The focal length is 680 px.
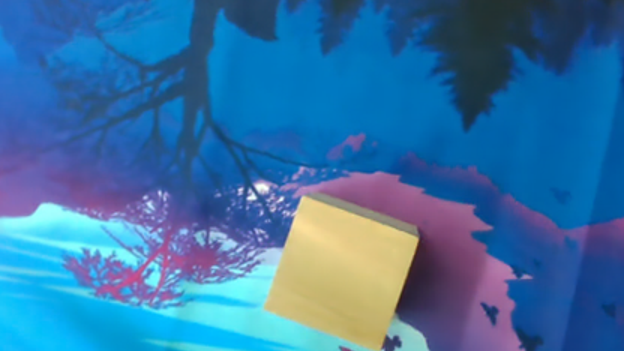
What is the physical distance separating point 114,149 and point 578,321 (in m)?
0.28

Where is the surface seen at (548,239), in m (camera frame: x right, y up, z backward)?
(0.130, -0.035, -0.363)

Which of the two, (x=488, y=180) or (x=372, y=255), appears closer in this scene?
(x=372, y=255)

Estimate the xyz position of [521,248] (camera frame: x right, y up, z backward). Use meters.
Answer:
(0.115, -0.040, -0.365)

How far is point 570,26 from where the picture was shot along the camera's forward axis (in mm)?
362

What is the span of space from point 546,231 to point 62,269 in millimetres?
274

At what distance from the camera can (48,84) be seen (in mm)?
402

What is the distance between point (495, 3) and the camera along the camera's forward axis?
0.37 meters

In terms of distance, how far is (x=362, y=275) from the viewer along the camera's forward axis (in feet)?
1.04

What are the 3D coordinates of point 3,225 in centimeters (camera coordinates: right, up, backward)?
(-17.6, -2.9, -40.5)

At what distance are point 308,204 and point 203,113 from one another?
10.1 cm

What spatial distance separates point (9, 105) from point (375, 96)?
8.27 inches

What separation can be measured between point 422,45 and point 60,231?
23.1cm

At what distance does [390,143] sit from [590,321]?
0.15m

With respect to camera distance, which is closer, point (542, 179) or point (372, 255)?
point (372, 255)

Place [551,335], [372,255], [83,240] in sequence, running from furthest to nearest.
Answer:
[83,240] > [551,335] > [372,255]

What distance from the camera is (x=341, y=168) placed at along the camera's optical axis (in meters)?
0.38

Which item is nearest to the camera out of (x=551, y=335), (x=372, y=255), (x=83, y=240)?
(x=372, y=255)

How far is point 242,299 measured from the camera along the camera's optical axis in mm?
386

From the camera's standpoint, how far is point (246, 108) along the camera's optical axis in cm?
38.6

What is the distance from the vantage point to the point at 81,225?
1.309 feet

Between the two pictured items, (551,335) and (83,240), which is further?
(83,240)

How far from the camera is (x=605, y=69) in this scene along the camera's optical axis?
359 millimetres
